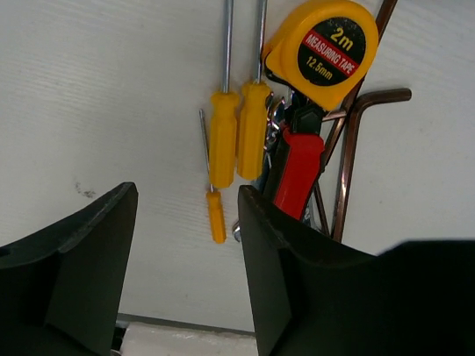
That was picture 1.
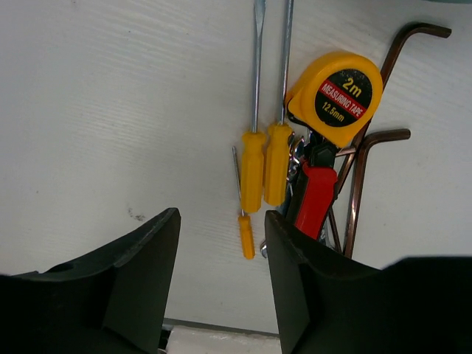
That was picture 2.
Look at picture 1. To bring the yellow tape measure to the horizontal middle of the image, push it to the left.
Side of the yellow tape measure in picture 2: right.
